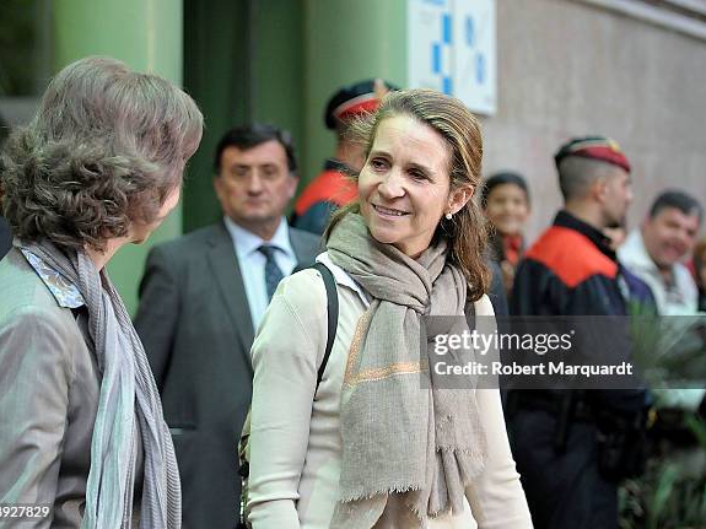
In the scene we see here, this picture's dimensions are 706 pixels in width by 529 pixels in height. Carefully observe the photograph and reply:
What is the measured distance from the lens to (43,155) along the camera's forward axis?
2.45 meters

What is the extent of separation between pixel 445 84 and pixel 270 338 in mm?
5374

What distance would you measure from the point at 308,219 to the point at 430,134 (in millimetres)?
2753

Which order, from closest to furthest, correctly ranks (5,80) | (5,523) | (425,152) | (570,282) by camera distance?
(5,523)
(425,152)
(570,282)
(5,80)

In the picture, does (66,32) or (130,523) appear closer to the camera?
(130,523)

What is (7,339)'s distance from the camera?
231 cm

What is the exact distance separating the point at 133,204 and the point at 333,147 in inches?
200

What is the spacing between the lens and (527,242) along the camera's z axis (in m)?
9.28

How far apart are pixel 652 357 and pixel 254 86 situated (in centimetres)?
334

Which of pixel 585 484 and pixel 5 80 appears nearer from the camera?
pixel 585 484

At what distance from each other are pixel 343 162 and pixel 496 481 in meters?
1.04

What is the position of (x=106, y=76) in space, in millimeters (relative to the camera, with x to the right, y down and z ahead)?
(-485, -369, 2549)

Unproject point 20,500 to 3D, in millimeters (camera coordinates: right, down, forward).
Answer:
(-585, 414, 2279)

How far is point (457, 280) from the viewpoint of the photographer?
3213mm

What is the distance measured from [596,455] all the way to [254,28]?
3935mm

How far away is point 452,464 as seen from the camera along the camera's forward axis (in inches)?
118

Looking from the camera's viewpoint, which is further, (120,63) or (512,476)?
(512,476)

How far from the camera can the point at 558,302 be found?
557cm

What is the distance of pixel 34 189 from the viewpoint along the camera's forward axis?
246cm

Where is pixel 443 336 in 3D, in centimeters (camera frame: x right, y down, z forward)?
(22, 17, 312)

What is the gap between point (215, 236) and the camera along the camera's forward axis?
546cm

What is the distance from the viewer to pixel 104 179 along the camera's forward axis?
2.45 m

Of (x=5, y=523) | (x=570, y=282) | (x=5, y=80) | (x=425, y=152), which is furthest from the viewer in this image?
(x=5, y=80)
